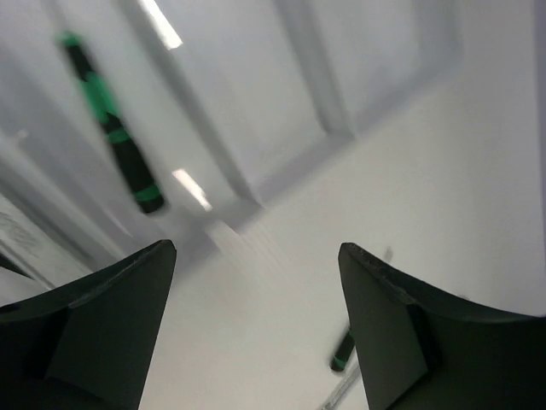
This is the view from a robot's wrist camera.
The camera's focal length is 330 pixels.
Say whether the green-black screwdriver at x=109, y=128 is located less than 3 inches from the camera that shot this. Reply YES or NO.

NO

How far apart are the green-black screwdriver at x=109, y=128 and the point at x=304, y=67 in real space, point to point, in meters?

0.122 meters

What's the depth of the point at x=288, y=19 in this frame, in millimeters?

195 millimeters

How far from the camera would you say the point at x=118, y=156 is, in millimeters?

173 millimeters

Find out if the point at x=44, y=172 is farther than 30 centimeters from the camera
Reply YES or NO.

NO

